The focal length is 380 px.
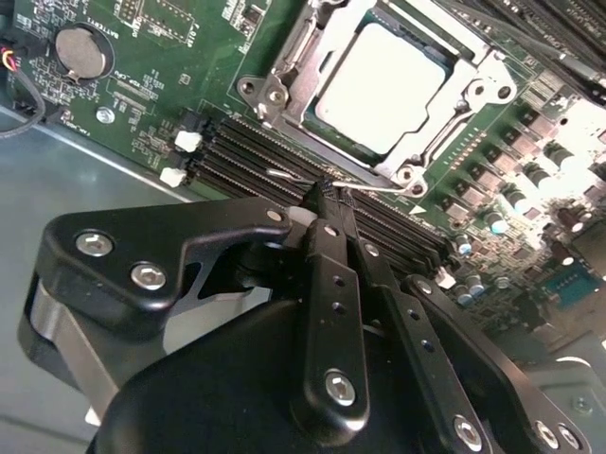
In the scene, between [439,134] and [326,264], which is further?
[439,134]

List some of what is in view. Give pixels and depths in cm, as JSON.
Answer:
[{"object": "cpu cover", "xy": [454, 95], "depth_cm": 15.4}, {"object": "coin battery", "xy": [80, 52], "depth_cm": 15.4}, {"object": "cpu locking lever", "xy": [374, 189], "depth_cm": 18.7}]

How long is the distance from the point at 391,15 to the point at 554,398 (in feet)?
0.612

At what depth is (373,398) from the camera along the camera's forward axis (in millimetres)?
72

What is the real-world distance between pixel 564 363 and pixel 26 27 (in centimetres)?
29.8

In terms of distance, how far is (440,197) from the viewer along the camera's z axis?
189 millimetres

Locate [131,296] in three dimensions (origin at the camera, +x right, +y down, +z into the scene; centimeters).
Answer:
(-2.9, 1.2, 6.4)

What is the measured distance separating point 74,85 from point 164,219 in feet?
0.409

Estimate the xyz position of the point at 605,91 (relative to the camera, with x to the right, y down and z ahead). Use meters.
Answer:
(0.123, -0.054, 0.151)

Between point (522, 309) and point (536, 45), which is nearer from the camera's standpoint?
point (536, 45)

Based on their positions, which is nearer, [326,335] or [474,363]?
[326,335]

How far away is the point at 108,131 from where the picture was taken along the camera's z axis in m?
0.180

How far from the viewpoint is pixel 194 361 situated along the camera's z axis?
63mm

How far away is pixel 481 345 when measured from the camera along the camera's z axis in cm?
9.9

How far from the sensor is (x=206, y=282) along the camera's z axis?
0.337 feet

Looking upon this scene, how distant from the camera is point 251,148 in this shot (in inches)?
6.97

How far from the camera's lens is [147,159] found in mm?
187

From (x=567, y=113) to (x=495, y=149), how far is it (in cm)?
3.2
